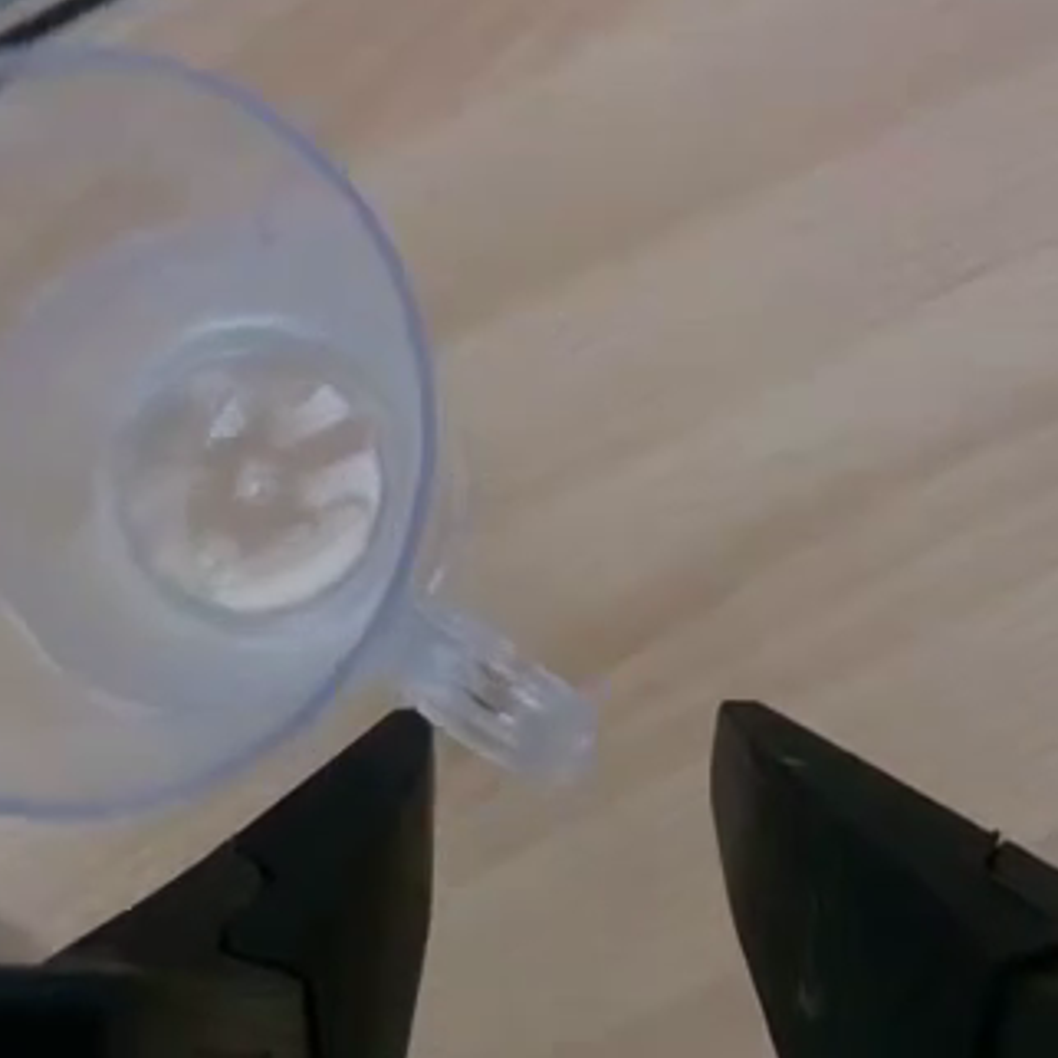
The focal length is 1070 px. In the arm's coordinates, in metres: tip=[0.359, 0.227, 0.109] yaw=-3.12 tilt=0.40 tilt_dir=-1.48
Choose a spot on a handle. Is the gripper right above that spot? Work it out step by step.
Handle: pixel (501, 704)
Spot straight below the gripper: (530, 703)
Offset right in the image ≈ -0.005 m
Offset up in the image ≈ 0.000 m
Image right, in the arm's axes = (cos(yaw), sin(yaw)) = (cos(-3.12), sin(-3.12)) = (-1.000, -0.022)
Image up, in the arm's axes = (-sin(yaw), cos(yaw)) = (0.022, -1.000)
Move = offset right × image right + offset up × image up = -0.005 × (-1.000, -0.022) + 0.000 × (0.022, -1.000) = (0.005, 0.000) m
Goal = tip + move = (0.359, 0.227) + (0.005, 0.000) = (0.364, 0.227) m
Length of the move = √(0.005² + 0.000²) = 0.005 m
Lined up (within 0.02 m)? 0.005 < 0.02, so yes
